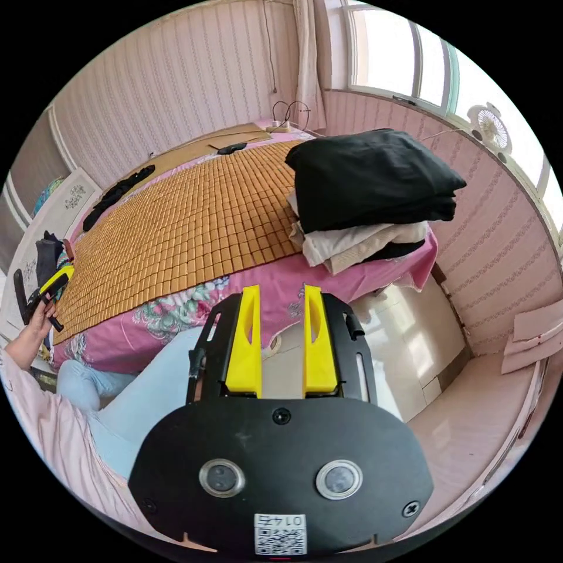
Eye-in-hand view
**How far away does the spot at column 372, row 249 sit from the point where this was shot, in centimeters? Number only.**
30.5

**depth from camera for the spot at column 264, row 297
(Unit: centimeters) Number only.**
33.9

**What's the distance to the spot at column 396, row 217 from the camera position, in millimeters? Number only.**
250

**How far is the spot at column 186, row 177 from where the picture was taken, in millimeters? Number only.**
615

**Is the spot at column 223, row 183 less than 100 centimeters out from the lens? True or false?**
True

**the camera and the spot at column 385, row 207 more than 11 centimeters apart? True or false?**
True

